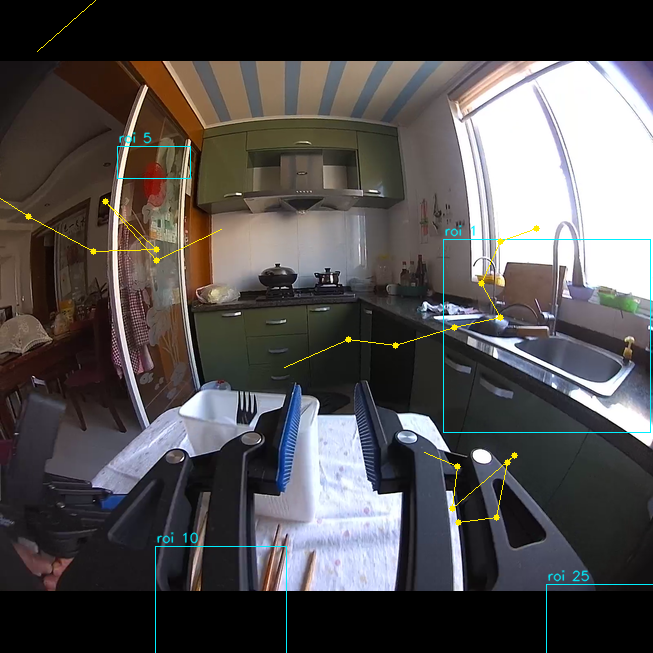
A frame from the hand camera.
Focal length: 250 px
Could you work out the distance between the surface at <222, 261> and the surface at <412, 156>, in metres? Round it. 2.0
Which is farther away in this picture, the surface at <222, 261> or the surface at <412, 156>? surface at <222, 261>
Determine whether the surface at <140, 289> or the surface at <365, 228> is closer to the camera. surface at <140, 289>
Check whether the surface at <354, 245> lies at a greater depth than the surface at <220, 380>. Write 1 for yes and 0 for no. 1
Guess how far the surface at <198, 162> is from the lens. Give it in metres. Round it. 1.6
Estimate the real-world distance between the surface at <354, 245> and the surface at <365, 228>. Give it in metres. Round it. 0.2
